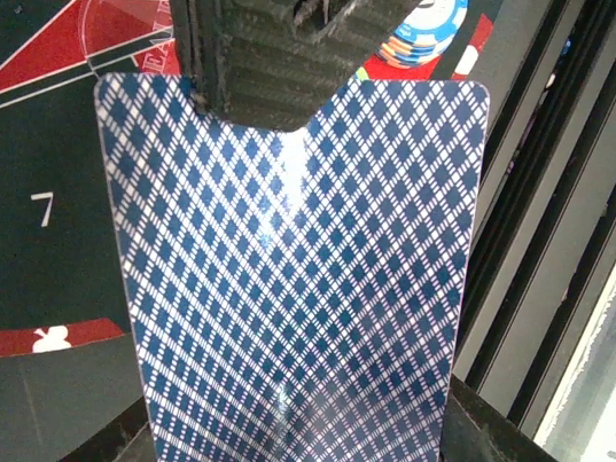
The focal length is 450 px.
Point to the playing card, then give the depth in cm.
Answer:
(298, 292), 7.3 cm

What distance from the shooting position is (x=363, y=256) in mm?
72

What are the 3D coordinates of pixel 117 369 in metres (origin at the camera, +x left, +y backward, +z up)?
(0.080, -0.188, -0.059)

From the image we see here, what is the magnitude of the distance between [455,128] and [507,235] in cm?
17.0

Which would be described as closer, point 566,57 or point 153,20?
point 153,20

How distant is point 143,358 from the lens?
0.237 ft

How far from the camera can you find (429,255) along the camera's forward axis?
7.3 cm

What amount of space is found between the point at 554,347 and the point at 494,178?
91mm

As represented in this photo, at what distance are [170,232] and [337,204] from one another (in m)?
0.025

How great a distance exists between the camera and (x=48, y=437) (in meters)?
0.185

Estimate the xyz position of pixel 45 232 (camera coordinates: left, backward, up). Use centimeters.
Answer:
(10.5, -18.0, 0.0)

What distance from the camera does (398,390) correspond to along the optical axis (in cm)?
8.0

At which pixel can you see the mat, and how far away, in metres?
(12, 224), 0.178 metres

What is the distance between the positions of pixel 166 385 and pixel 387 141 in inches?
2.09

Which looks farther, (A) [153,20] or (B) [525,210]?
(B) [525,210]

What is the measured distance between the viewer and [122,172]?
64 millimetres

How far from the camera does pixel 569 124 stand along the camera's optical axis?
219 mm

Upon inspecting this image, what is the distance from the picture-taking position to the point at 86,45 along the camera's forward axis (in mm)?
177
